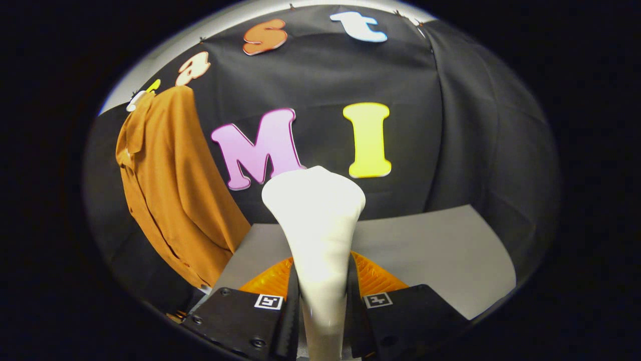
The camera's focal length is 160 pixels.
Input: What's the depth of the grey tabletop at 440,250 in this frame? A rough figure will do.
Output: 8 inches
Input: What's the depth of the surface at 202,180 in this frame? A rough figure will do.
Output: 8 inches
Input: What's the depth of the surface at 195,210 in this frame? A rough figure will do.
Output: 8 inches
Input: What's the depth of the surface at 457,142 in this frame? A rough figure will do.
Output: 19 inches
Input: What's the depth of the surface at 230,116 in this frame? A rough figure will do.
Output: 20 inches
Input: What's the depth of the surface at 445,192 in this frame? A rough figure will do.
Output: 24 inches
